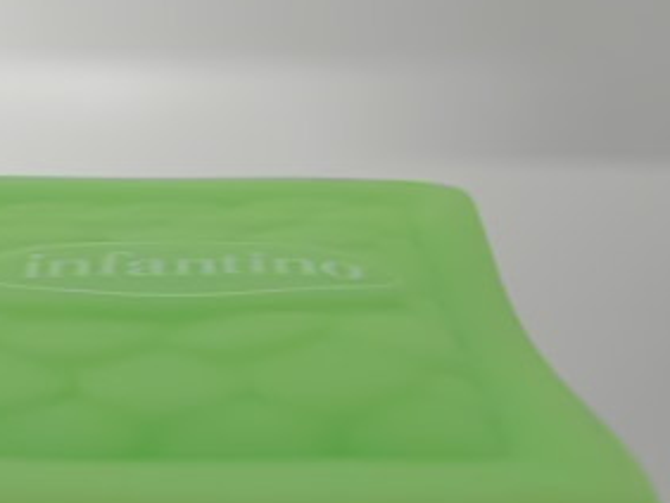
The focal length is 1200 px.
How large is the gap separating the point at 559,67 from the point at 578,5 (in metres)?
0.013

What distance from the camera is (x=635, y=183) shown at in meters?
0.267

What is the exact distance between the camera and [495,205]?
0.871 ft

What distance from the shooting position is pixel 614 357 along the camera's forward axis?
283mm

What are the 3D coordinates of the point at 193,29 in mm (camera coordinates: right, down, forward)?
(-29, -46, 245)

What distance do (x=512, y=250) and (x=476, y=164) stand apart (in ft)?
0.071

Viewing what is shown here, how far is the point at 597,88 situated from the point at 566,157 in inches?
0.63

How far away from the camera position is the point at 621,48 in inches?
10.07

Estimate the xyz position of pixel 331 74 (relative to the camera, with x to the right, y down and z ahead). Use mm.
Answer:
(-1, -37, 251)

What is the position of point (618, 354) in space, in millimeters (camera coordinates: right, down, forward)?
(63, 23, 283)

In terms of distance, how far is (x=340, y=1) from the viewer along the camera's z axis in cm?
24.6

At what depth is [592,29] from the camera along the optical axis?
0.832 ft

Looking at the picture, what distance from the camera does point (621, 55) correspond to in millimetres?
257

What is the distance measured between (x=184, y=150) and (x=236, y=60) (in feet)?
0.074

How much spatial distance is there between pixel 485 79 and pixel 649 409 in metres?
0.088

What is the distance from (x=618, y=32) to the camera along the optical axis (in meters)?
0.255

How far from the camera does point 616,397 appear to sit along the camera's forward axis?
11.27 inches
